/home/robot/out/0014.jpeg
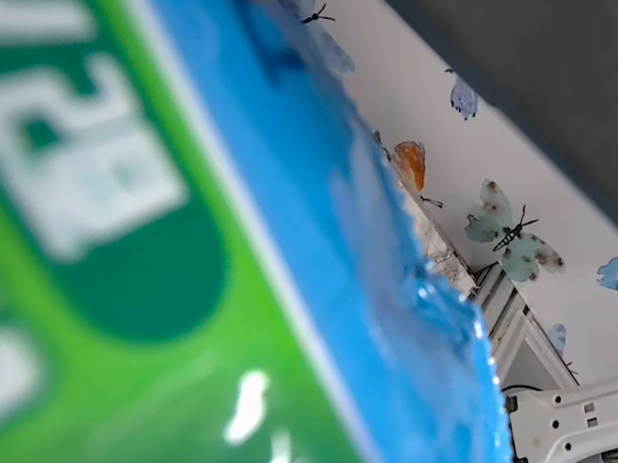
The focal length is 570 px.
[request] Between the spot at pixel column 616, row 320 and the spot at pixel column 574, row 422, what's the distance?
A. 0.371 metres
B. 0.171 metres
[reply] A. 0.371 metres
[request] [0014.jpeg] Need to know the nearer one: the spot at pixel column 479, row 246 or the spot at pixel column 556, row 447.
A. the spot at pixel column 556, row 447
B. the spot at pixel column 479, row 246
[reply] A. the spot at pixel column 556, row 447
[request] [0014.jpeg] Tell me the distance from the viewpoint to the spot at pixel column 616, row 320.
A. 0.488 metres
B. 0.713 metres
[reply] B. 0.713 metres
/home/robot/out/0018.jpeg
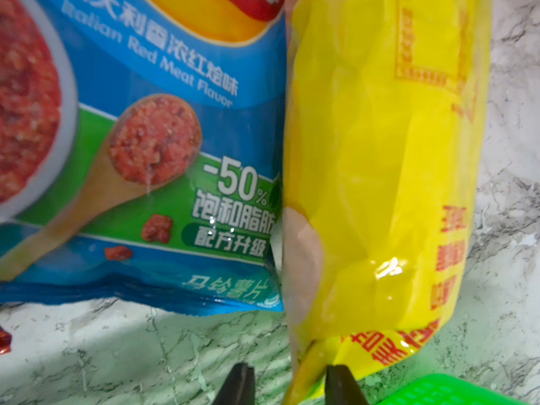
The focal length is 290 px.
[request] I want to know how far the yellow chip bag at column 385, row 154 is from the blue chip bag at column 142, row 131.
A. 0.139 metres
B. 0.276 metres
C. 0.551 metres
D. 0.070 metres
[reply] D. 0.070 metres
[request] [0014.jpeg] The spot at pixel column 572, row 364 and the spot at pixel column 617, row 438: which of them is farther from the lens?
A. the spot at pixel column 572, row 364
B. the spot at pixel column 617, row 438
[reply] A. the spot at pixel column 572, row 364
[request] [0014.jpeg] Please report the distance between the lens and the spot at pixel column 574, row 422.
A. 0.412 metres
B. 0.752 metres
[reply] A. 0.412 metres
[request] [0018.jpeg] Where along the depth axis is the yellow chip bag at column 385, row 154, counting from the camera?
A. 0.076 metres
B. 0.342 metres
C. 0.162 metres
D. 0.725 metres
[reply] A. 0.076 metres
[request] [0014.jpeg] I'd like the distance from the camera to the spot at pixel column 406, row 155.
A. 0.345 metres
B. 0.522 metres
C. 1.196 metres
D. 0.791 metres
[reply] D. 0.791 metres
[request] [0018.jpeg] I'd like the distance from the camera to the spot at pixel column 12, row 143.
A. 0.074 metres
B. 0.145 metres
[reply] A. 0.074 metres
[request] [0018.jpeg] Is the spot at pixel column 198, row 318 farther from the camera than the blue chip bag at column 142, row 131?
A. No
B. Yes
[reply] B. Yes
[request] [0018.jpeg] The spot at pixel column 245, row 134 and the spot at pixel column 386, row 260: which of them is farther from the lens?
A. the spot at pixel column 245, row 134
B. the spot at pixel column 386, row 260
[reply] A. the spot at pixel column 245, row 134
